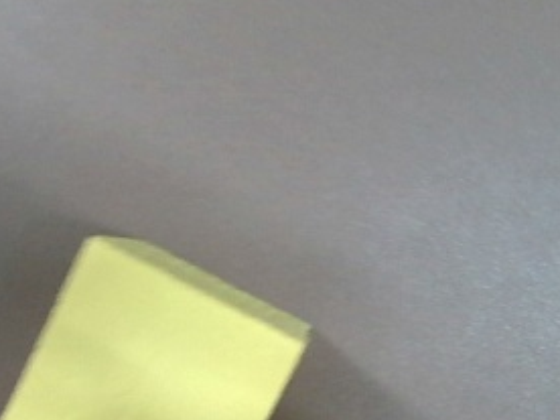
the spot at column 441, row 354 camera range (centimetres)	23.7
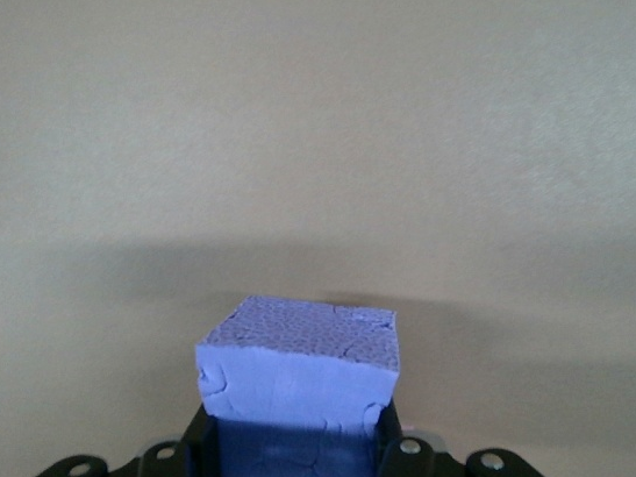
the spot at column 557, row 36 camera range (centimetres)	20.5
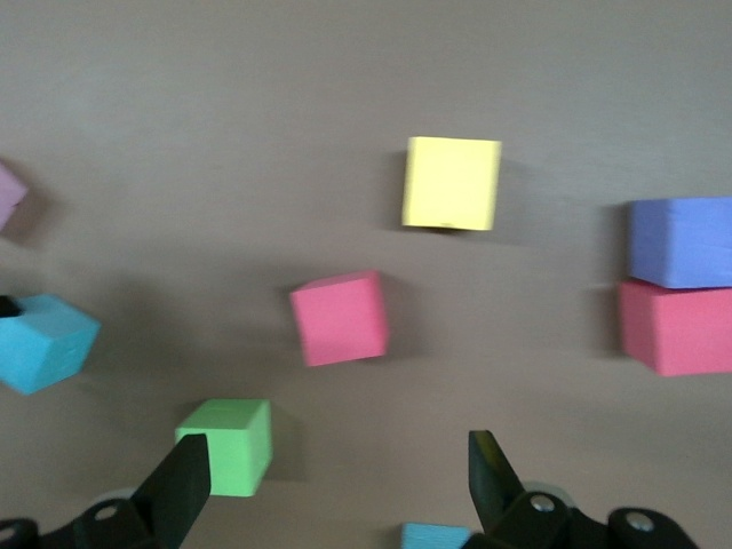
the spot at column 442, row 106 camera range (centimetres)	36.0
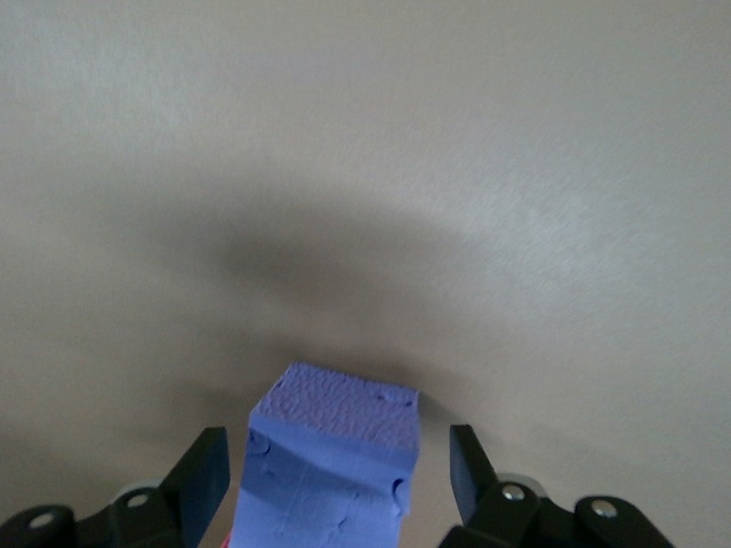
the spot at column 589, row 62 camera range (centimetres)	17.9
